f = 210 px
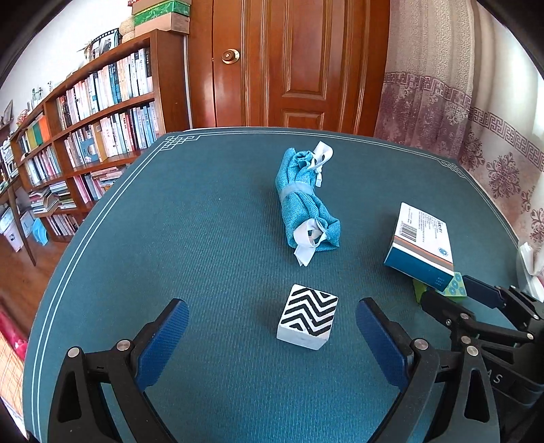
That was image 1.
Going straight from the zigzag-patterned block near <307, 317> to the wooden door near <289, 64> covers 91.5 centimeters.
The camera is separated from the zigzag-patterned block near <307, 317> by 11.4 centimeters.
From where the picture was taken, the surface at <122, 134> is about 68.1 centimeters away.
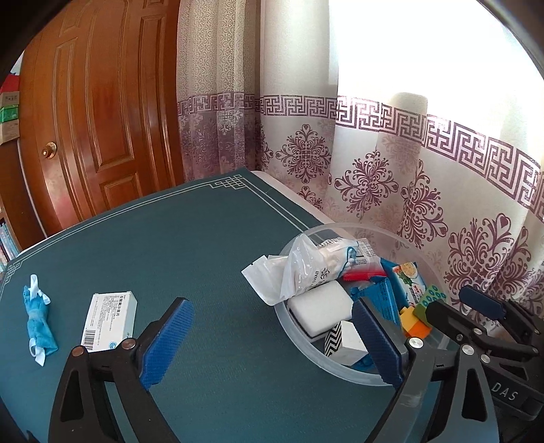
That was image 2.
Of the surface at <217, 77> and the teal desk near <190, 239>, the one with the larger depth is the surface at <217, 77>.
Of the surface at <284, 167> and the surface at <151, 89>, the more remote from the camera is the surface at <151, 89>.
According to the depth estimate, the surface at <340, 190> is 32.9 centimeters from the camera.
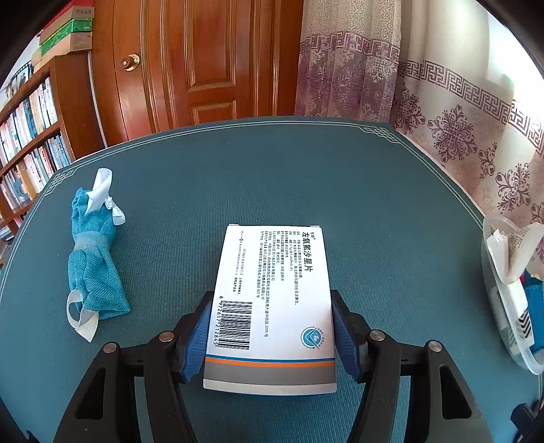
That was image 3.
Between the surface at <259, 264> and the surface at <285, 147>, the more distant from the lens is the surface at <285, 147>.
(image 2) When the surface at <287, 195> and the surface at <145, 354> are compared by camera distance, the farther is the surface at <287, 195>.
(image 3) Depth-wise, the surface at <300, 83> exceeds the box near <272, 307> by 48.8 centimeters.
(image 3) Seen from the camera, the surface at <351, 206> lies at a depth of 19.3 centimeters.
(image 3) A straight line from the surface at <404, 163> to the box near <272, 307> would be 30.8 centimeters long.
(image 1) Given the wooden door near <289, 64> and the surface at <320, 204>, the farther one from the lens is the wooden door near <289, 64>.
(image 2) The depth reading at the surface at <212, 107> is 44.5 centimeters.
